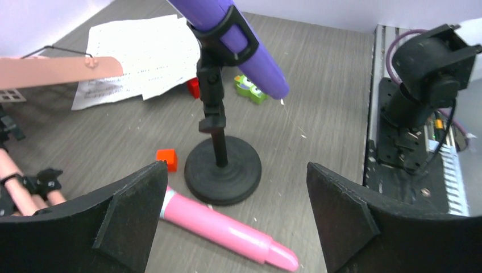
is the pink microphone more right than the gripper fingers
No.
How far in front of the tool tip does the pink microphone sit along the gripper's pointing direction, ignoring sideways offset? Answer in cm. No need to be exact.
Around 2 cm.
